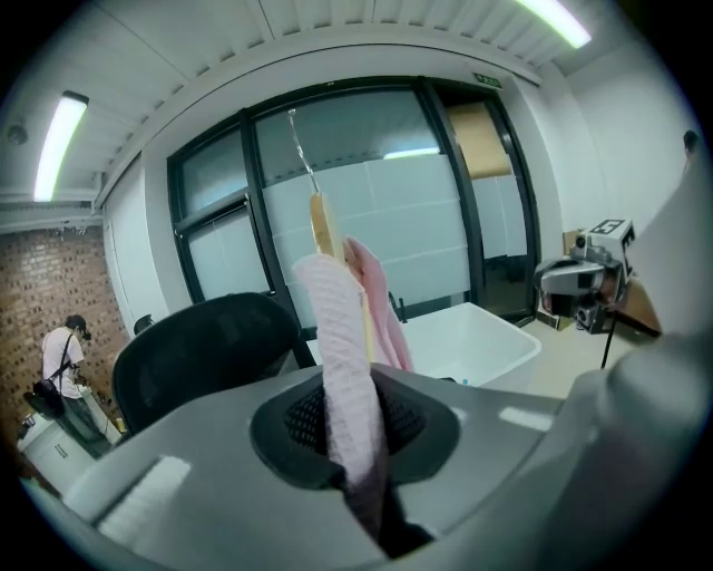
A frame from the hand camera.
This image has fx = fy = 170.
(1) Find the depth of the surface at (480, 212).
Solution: Roughly 128.7 cm from the viewpoint.
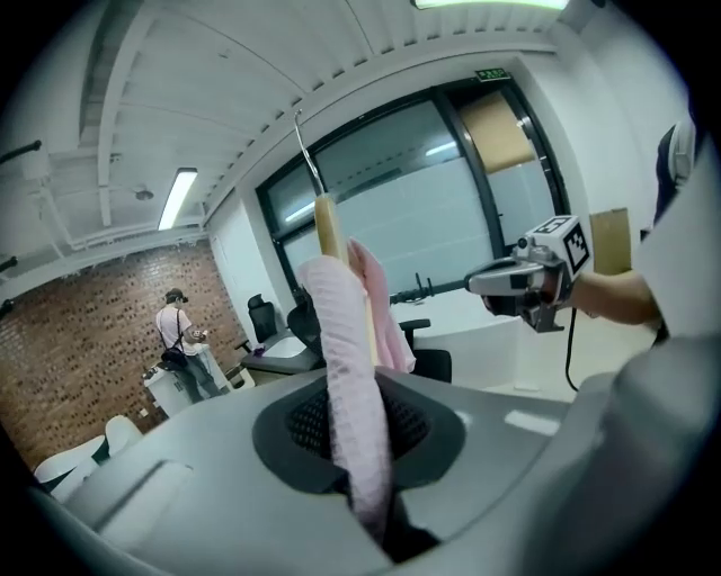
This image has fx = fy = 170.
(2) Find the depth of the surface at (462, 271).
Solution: Roughly 160.6 cm from the viewpoint.
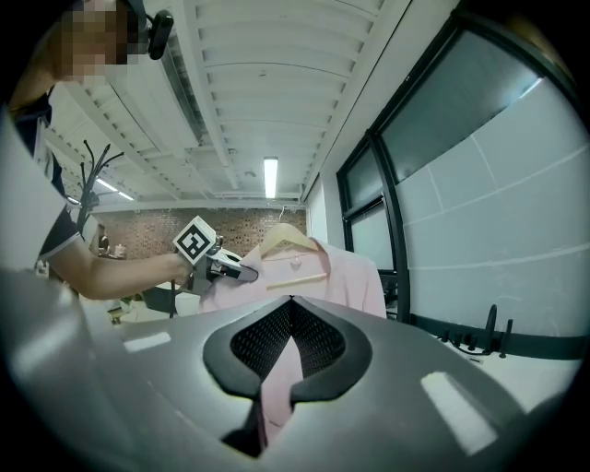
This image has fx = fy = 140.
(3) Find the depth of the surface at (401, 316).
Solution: Roughly 93.2 cm from the viewpoint.
